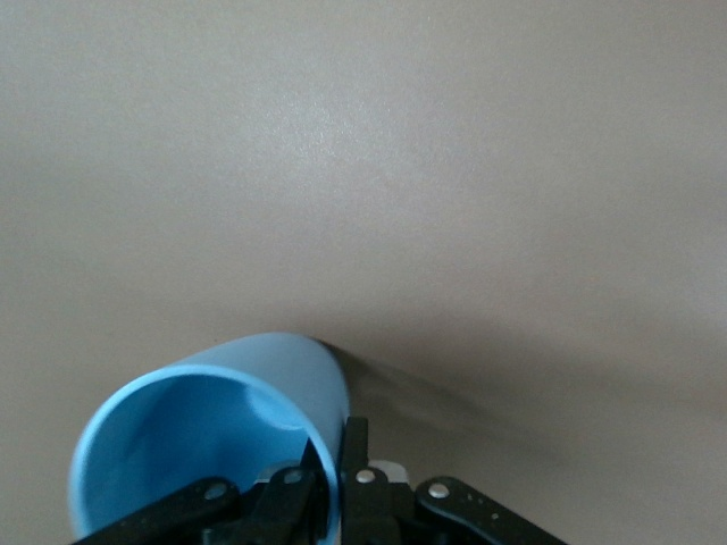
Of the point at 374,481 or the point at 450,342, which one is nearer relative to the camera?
the point at 374,481

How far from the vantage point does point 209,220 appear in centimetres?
20.9

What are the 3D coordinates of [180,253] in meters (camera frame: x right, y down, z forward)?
(-0.090, -0.011, 0.212)

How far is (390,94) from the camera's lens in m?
0.199

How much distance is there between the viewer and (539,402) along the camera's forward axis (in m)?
0.211

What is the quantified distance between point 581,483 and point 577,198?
139 mm

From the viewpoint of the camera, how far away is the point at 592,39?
0.191m

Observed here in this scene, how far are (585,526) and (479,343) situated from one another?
108 millimetres

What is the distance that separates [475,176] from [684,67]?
100 millimetres

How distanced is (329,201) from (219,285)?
6.7 cm

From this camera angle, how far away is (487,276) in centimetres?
20.5

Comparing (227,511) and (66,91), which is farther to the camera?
(66,91)

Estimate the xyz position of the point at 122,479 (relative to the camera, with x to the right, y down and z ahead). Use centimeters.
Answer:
(-8.4, 7.0, 15.0)

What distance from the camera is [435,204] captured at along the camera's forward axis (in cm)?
20.3

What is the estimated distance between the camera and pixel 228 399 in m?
0.206

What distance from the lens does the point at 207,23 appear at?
199mm

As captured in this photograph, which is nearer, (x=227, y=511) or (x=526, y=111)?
(x=227, y=511)
